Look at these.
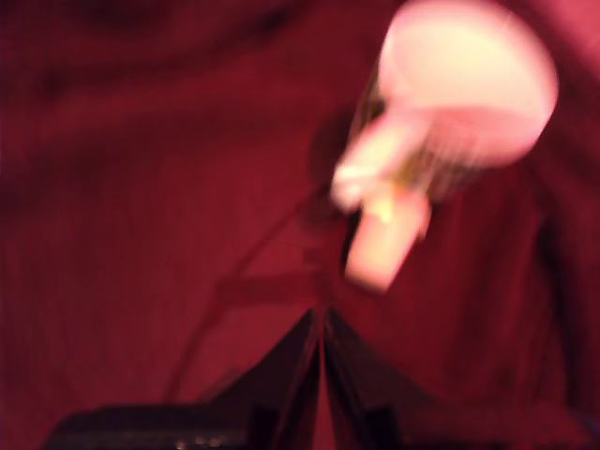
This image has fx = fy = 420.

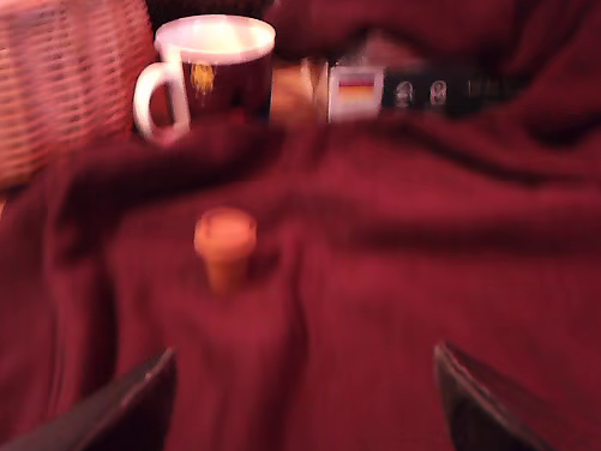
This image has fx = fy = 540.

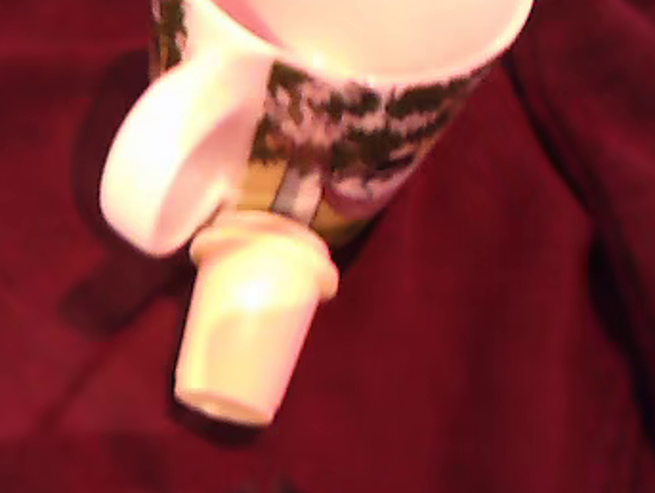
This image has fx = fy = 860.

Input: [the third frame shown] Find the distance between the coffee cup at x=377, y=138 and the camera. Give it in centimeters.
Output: 18.8 centimetres
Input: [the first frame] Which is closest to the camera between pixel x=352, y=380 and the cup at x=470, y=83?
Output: pixel x=352, y=380
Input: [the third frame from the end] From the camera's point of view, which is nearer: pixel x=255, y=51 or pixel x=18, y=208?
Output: pixel x=18, y=208
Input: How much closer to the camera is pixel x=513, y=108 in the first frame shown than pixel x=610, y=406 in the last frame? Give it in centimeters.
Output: 3.1 centimetres
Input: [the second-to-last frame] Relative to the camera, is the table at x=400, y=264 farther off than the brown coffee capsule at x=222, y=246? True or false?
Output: true
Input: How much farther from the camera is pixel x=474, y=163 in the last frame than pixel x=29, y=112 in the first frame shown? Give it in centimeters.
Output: 6.4 centimetres
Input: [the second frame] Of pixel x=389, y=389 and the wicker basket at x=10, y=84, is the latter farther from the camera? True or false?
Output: true
